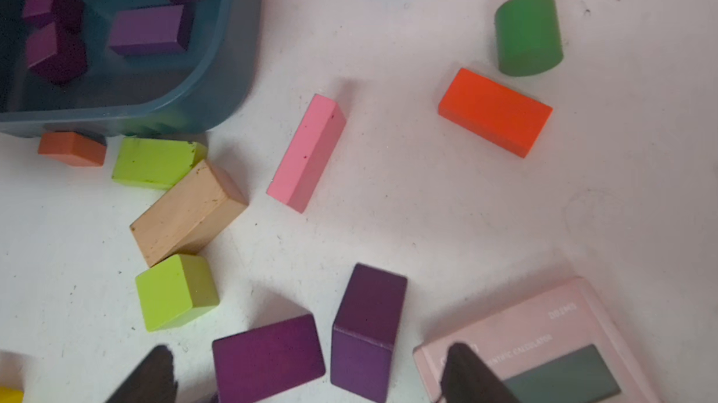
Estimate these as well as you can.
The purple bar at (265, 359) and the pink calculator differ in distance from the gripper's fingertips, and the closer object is the purple bar.
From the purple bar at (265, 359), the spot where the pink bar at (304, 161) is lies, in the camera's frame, 0.8 inches to the right, 3.6 inches up and 0.8 inches forward.
